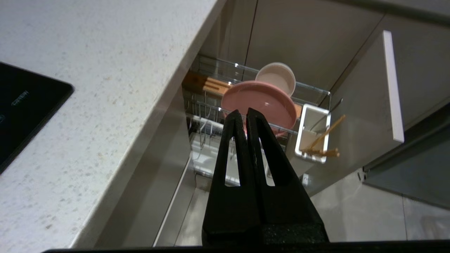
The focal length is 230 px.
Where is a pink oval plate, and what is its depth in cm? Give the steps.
Location: (254, 94)
Edge pixels: (227, 90), (295, 111)
Span in the image = sqrt((295 - 227)^2 + (111 - 90)^2) = 71 px
Actual span ≈ 17.9 cm
Depth = focal length * actual span / span in the image = 230 * 17.9 / 71 = 58.0 cm
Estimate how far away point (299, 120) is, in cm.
61.0
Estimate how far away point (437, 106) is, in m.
0.739
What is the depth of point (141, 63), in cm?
26.2
